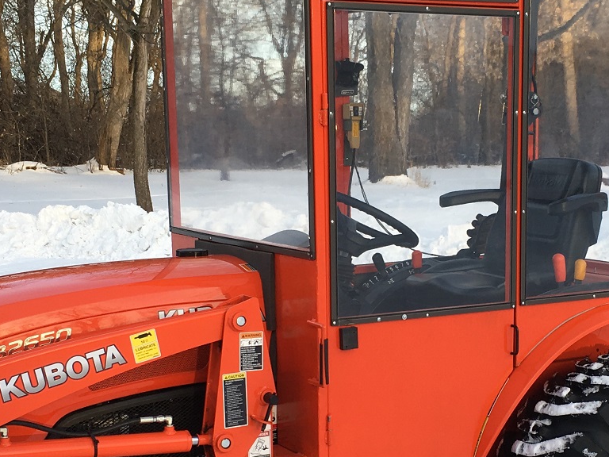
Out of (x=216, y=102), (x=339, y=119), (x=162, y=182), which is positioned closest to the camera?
(x=339, y=119)

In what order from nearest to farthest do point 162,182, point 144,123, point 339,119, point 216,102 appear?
point 339,119 → point 216,102 → point 144,123 → point 162,182

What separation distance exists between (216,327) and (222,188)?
2.49 feet

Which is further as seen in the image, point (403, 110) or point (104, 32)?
point (104, 32)

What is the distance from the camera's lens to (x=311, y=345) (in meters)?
3.27

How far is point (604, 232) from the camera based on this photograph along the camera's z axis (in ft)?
12.3

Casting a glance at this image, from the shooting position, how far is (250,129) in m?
3.72

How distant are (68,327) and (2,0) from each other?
28217 mm

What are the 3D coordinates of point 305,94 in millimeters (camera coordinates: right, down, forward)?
(6, -371, 3195)

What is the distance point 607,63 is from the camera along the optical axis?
3788 mm

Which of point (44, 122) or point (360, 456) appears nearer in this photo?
point (360, 456)

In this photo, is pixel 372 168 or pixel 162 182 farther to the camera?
pixel 162 182

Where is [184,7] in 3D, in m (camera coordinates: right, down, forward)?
(-0.42, -0.77, 4.11)

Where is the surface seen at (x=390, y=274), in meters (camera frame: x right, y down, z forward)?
(0.26, 0.14, 3.38)

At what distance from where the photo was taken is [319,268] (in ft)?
10.5

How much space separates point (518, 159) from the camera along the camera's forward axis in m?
3.47

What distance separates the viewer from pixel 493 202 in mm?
3492

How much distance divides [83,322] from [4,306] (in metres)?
0.23

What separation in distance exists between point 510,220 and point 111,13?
1291cm

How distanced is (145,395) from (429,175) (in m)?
1.08

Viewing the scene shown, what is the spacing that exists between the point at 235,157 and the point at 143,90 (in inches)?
480

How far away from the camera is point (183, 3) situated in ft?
13.5

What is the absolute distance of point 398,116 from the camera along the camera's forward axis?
339 centimetres
